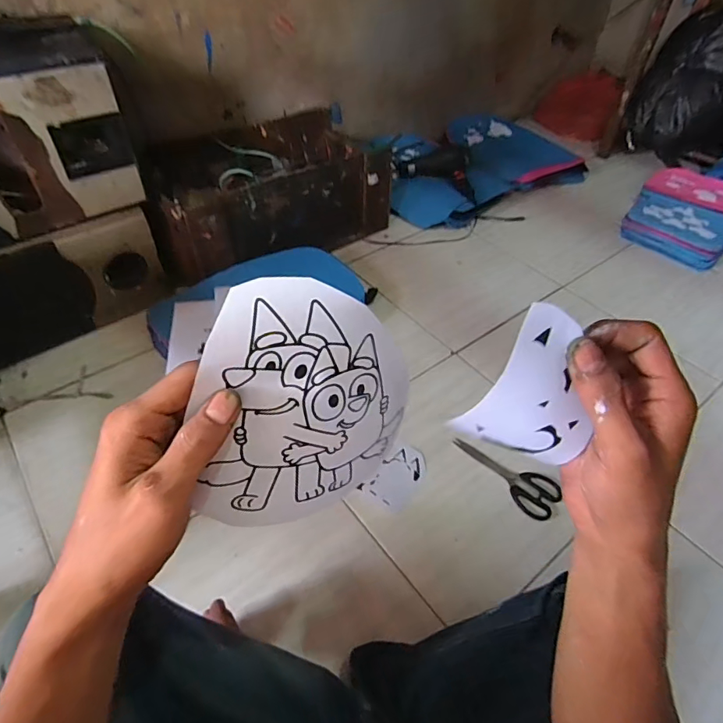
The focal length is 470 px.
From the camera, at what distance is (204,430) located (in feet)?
0.798

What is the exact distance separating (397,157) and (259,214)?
0.594m

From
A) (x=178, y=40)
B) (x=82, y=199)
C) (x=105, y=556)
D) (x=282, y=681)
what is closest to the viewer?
(x=105, y=556)

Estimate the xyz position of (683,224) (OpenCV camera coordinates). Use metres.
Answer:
(0.864, -0.368, 1.261)

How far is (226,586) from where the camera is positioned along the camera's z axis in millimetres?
696

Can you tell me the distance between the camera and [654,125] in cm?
156.4

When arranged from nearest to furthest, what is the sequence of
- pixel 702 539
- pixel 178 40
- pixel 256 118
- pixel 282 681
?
pixel 282 681, pixel 702 539, pixel 178 40, pixel 256 118

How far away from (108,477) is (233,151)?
1177mm

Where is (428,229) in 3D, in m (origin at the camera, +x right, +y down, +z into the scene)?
(0.194, -0.382, 1.362)

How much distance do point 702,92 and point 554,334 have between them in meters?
1.728

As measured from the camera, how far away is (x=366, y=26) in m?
1.335

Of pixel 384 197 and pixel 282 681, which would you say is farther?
pixel 384 197

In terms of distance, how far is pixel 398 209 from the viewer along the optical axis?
1374mm

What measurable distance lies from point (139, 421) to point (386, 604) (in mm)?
550

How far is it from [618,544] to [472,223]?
1186 millimetres

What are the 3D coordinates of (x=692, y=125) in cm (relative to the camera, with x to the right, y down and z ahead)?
(104.8, -74.7, 148.9)

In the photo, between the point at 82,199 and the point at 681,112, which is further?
the point at 681,112

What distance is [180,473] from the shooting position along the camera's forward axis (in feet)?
0.763

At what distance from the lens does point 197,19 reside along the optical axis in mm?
1033

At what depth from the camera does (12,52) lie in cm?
77.6

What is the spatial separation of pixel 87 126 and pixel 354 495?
787mm

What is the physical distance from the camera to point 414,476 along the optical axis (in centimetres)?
81.0

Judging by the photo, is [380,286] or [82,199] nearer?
[82,199]
